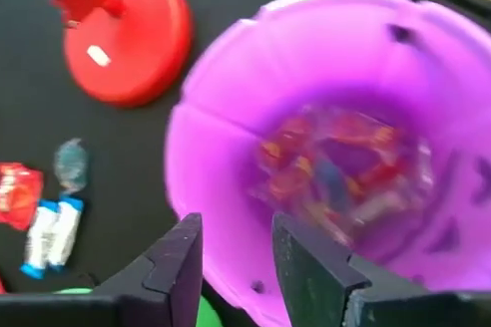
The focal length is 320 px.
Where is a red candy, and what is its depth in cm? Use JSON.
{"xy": [12, 200], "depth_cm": 41.6}
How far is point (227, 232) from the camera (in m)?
0.220
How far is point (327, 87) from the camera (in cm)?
25.4
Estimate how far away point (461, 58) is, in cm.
15.3
